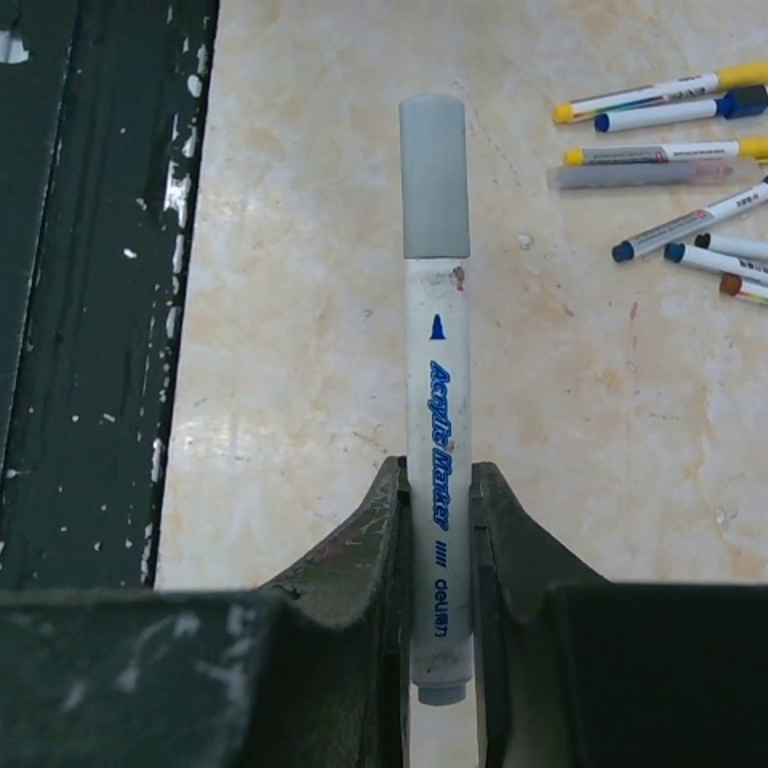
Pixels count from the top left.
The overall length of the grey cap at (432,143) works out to 1.2 inches.
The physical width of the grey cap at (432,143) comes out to 0.5 inches.
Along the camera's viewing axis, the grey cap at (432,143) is 4.6 inches out.
